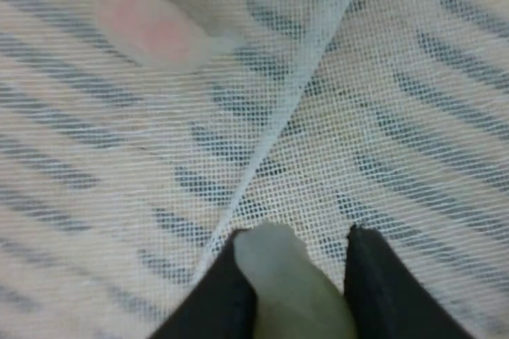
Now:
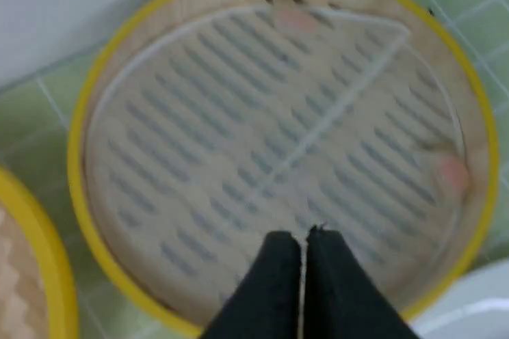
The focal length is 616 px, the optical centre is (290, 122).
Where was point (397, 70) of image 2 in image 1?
out of view
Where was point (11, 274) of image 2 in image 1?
out of view
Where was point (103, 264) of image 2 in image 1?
out of view
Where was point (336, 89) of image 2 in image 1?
out of view
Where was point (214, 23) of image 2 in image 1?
out of view
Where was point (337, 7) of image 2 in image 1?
out of view
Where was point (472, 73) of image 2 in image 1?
out of view
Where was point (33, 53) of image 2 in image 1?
out of view
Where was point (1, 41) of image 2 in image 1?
out of view
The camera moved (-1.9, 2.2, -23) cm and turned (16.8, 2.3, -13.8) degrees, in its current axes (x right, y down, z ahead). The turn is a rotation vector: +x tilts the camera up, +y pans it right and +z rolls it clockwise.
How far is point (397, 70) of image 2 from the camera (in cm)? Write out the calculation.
Match in image 1: out of view, so can't triangulate
Estimated depth ~ 42.3 cm
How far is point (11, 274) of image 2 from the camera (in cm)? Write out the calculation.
Match in image 1: out of view, so can't triangulate
Estimated depth ~ 33.9 cm
